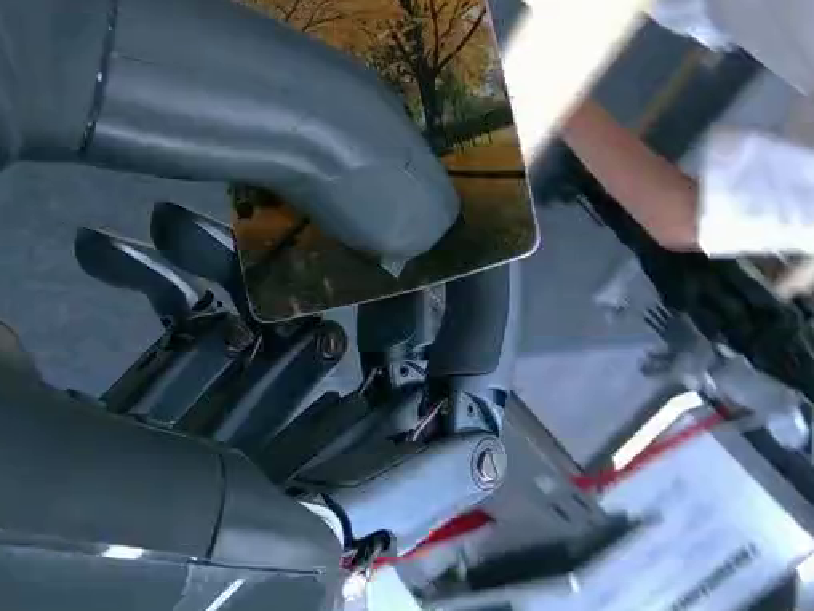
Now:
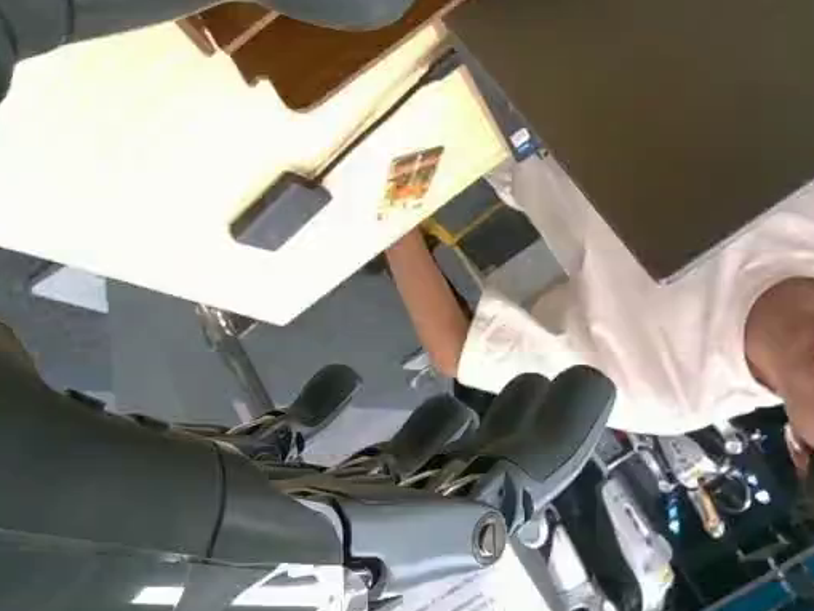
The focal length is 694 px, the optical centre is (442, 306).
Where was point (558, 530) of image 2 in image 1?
out of view
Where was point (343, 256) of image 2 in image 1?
[541, 109]
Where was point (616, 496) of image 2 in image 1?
out of view
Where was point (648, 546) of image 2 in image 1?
out of view
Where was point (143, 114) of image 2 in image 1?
out of view
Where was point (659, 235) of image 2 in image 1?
out of view
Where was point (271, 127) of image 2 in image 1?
out of view
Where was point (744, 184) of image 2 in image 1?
out of view
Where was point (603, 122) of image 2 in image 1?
out of view
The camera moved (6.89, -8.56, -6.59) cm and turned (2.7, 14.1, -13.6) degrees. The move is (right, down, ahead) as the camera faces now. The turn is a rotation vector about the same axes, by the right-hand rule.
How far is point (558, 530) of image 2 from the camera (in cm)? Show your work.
Match in image 1: out of view, so can't triangulate
Depth ≈ 187.0 cm
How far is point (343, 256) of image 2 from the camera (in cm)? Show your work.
Match in image 1: (541, 109)
Lens distortion: small
Corrected for the turn = (541, 109) rotated by (-2.7, -14.1, 13.6) degrees = (409, 154)
Parallax in y = 154 - 256 = -102 px
Pixels from centre = 154 - 306 = -152 px
Depth = (focal length · move down - pixels from centre · move ahead) / parallax = (694 · (-8.56) - (-152) · (-6.59)) / (-102) = (-5940.64 - 1001.68) / (-102) = -6942.32 / (-102) = 68.1 cm
